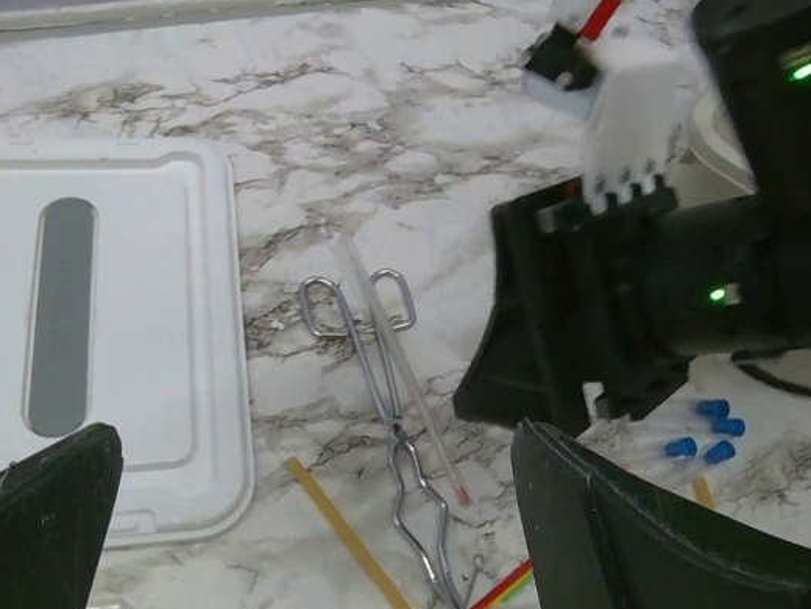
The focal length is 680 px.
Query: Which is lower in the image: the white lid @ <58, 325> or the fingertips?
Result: the fingertips
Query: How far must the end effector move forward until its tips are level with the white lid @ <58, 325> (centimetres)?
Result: roughly 19.4 cm
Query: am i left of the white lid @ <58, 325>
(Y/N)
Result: N
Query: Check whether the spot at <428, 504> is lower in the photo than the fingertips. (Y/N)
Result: Y
